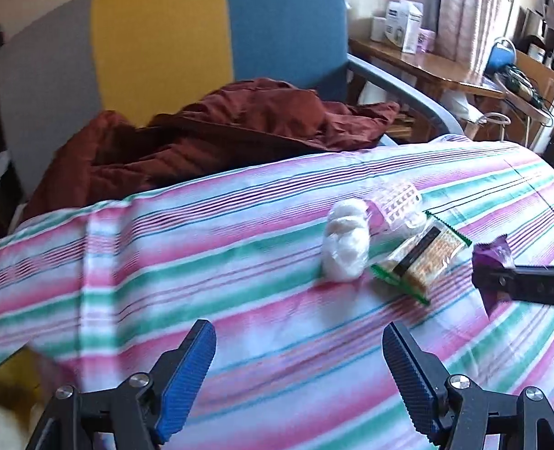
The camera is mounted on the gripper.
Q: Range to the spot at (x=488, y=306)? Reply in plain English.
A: Somewhere near 6.8 inches.
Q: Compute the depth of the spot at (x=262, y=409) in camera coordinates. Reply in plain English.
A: It's 6.3 inches away.
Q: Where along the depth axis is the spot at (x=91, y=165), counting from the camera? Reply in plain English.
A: Depth: 15.0 inches.
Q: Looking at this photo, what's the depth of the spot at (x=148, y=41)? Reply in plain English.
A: 22.6 inches from the camera.
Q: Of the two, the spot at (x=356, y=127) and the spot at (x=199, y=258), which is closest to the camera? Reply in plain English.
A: Should be the spot at (x=199, y=258).
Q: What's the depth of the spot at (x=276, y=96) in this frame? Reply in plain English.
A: Roughly 16.8 inches.
